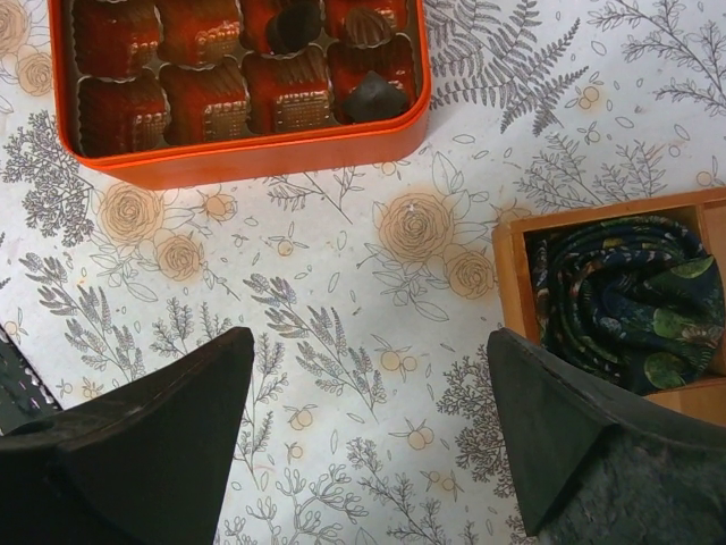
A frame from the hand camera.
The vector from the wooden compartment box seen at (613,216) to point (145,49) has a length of 268 millimeters.
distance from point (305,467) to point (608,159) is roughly 248 millimeters
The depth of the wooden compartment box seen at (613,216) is 228 millimeters.
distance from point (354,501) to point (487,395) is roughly 98 millimeters
